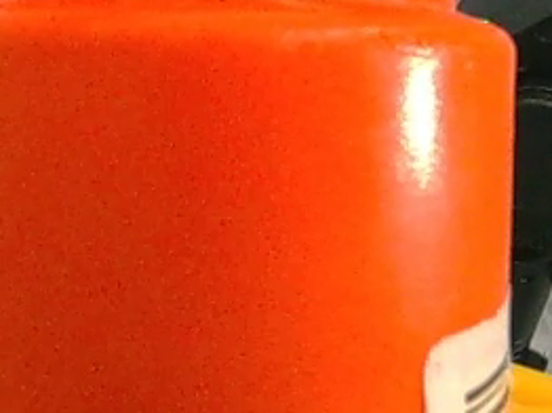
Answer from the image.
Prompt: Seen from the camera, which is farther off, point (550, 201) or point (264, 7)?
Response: Point (550, 201).

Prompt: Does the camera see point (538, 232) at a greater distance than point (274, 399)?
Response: Yep.

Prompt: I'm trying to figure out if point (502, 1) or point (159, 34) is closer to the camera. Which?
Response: Point (159, 34).

